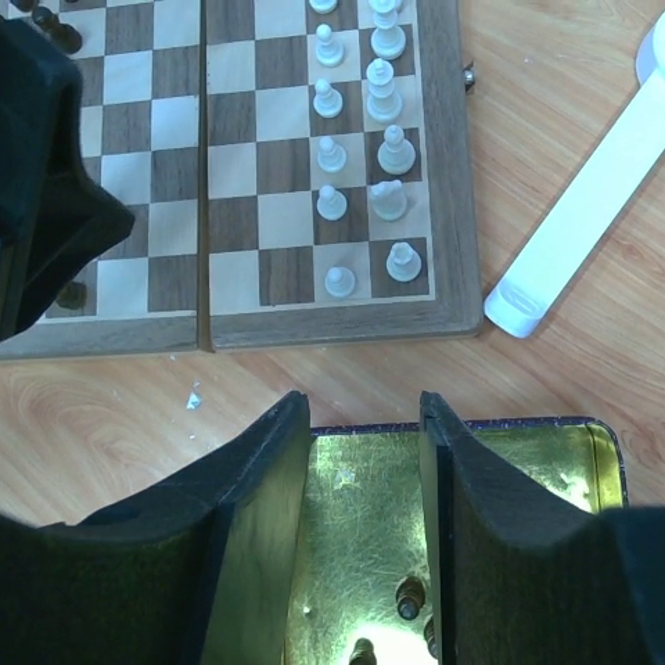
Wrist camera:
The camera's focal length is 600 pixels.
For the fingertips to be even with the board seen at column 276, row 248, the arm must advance 15.8 cm.
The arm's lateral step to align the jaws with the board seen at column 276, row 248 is 5.4 cm left.
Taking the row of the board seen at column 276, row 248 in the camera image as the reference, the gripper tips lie below it.
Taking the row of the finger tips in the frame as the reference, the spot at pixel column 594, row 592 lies below it.
